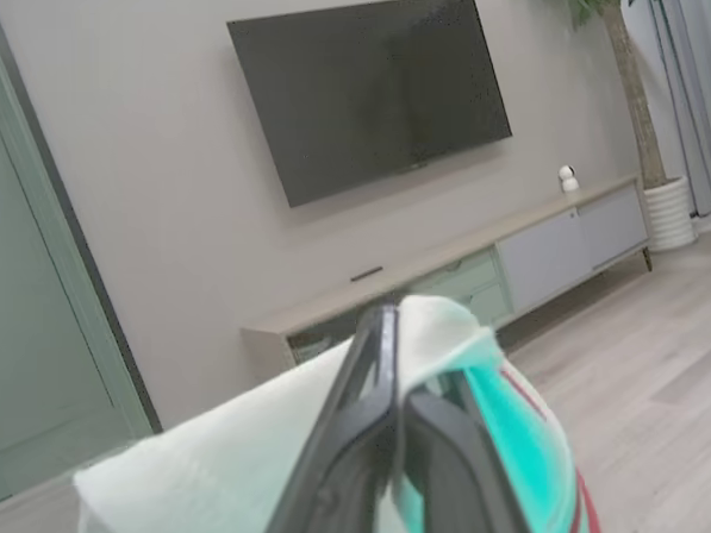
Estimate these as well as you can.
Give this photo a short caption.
Gripper holding cloth in a living room
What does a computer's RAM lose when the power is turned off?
The data stored in it
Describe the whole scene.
A dark gripper holds a white and turquoise piece of soft material in the foreground of a tilted view of a room. Behind it, a screen hangs on a pale wall above a long, low cabinet. A potted plant stands at the right on a light wood-look floor, and there is a greenish door at the left.
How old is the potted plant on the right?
I can't tell the plant's age from the photo.
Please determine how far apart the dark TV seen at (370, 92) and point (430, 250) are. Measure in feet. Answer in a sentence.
The estimated distance from point (430, 250) to the dark TV seen at (370, 92) is 2.4 feet.
